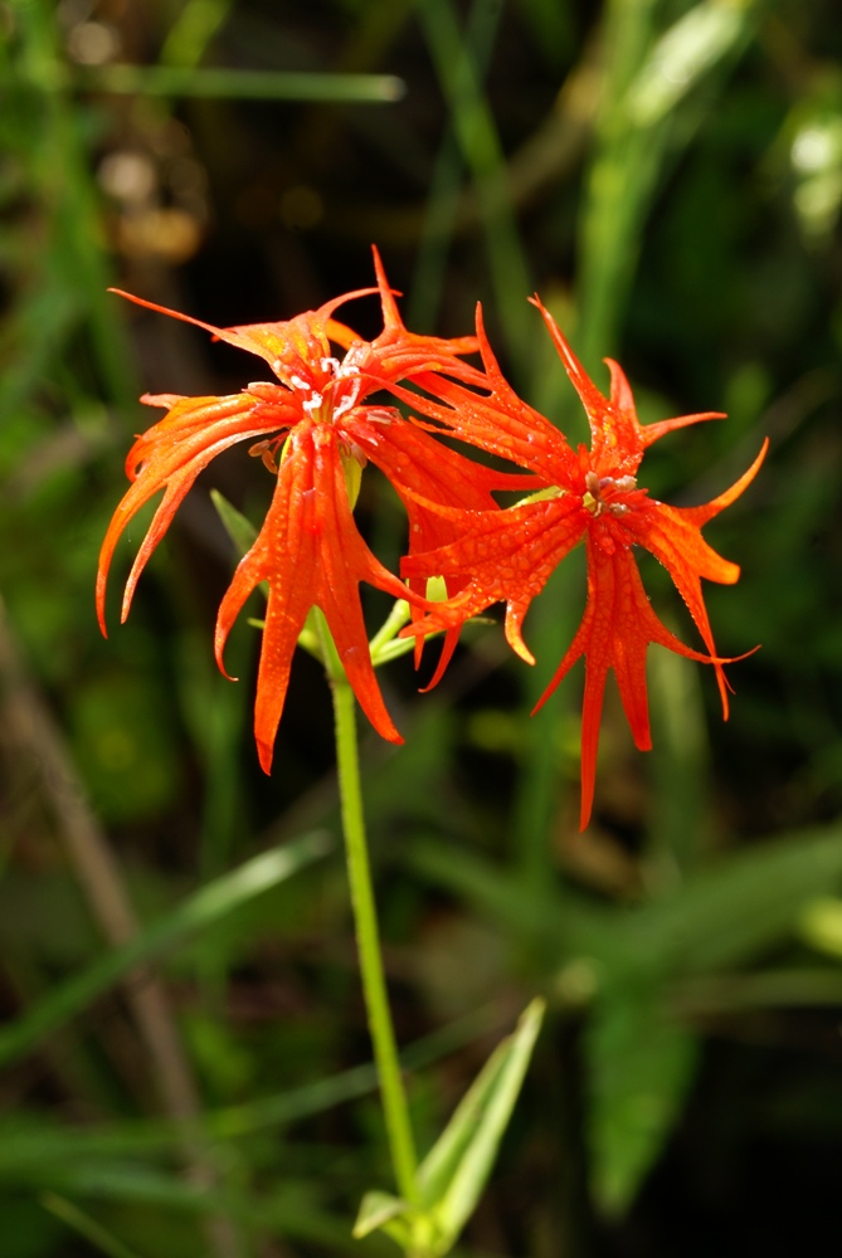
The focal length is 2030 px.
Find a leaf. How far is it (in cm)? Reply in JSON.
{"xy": [476, 1132], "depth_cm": 20.4}
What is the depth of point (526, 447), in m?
0.170
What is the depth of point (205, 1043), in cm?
26.9
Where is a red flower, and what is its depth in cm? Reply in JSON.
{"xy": [572, 517], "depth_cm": 17.0}
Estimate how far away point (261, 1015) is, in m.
0.287
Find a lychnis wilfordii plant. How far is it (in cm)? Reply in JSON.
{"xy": [475, 575], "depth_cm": 16.1}
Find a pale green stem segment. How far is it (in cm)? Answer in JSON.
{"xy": [369, 921], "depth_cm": 18.4}
